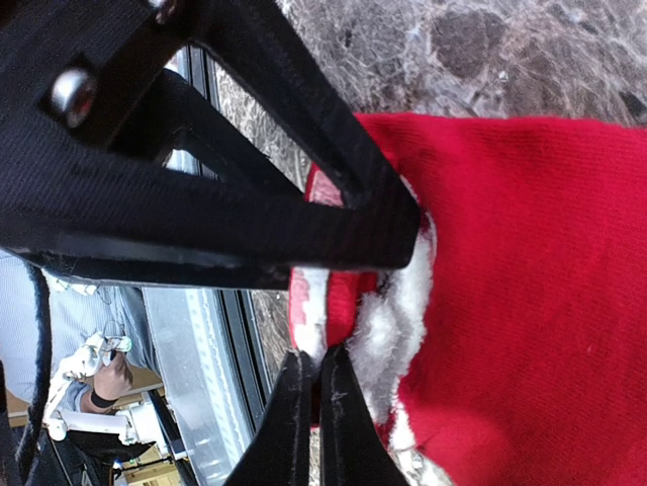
depth to the red sock - 5.6 cm
the red sock lateral displacement - 4.0 cm right
